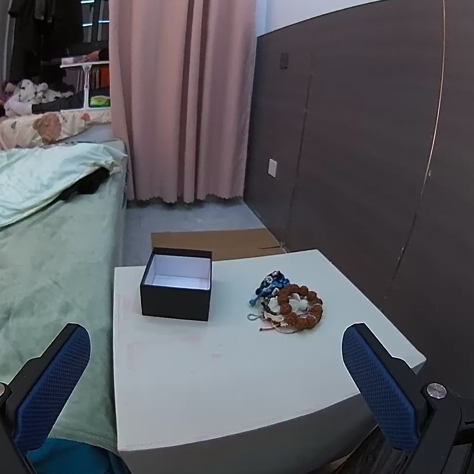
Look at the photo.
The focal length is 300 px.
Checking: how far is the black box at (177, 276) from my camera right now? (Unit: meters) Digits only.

0.468

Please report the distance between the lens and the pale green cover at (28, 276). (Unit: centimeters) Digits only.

49.4

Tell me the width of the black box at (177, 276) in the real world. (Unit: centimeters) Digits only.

10.5

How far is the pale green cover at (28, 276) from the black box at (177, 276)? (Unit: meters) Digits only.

0.298

